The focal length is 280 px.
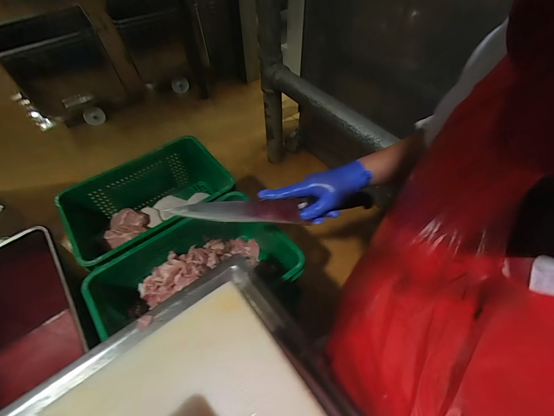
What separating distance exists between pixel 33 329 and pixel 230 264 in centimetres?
117.2

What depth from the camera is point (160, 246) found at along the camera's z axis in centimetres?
87.8

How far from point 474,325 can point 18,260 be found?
1.479m

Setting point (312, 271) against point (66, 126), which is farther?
point (66, 126)

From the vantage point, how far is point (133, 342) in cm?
57.3

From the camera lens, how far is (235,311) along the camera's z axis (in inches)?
17.71

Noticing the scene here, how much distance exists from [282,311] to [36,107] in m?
2.543

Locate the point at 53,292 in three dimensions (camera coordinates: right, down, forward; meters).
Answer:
(-0.992, 0.377, 1.246)

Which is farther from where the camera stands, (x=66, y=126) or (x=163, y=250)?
(x=66, y=126)

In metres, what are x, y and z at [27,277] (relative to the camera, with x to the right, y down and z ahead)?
(-1.031, 0.285, 1.162)

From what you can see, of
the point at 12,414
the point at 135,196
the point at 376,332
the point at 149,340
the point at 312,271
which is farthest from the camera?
the point at 312,271

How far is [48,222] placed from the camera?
5.000 ft

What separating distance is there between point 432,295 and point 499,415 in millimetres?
86

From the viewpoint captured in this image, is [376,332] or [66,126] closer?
[376,332]

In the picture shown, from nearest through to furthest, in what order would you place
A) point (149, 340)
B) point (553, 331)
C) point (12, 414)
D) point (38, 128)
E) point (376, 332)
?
point (553, 331) → point (376, 332) → point (149, 340) → point (12, 414) → point (38, 128)

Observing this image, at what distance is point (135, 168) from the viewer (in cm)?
106.1

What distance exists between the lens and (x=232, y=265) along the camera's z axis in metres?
0.675

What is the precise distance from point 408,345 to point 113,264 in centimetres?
77.4

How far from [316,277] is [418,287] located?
1464 mm

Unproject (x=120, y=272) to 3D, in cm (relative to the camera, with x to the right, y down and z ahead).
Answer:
(-46.0, 18.9, 82.6)

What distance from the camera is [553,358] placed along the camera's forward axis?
0.152m

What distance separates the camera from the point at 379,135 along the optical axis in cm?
127.5

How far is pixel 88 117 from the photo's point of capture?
223.7cm
